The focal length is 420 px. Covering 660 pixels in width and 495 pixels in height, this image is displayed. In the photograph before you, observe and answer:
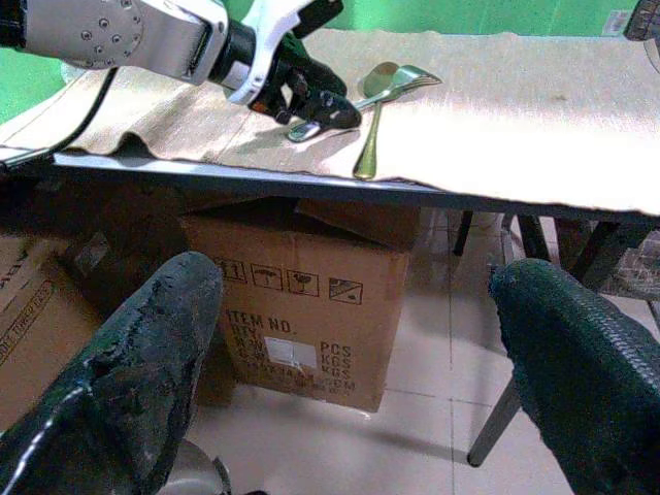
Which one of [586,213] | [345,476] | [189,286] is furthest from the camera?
[345,476]

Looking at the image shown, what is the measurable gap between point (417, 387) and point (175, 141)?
0.737 m

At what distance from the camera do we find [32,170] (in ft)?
1.168

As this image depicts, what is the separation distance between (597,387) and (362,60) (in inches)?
18.20

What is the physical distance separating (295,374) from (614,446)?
795 millimetres

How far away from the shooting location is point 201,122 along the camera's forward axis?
15.23 inches

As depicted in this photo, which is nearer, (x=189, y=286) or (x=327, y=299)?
(x=189, y=286)

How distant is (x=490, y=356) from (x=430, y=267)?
0.280m

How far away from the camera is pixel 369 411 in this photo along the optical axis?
33.95 inches

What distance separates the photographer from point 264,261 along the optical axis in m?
0.574

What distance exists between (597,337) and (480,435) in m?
0.778

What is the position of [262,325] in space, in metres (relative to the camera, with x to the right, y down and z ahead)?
(-0.111, 0.138, 0.709)

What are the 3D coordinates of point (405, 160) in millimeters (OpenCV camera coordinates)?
(63, -68, 335)

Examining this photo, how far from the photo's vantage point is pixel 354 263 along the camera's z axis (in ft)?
1.736

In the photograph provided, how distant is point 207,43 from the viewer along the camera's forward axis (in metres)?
0.265

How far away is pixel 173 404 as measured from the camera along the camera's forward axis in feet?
0.231

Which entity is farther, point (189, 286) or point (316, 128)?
point (316, 128)

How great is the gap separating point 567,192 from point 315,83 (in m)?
0.205

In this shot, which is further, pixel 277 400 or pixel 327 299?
pixel 277 400

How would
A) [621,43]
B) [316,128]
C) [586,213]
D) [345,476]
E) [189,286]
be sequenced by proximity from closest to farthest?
[189,286], [586,213], [316,128], [621,43], [345,476]

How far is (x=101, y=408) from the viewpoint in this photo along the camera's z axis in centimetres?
5.7

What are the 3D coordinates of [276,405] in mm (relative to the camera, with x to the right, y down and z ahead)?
(-108, 342, 882)

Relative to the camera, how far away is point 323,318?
63.9 centimetres
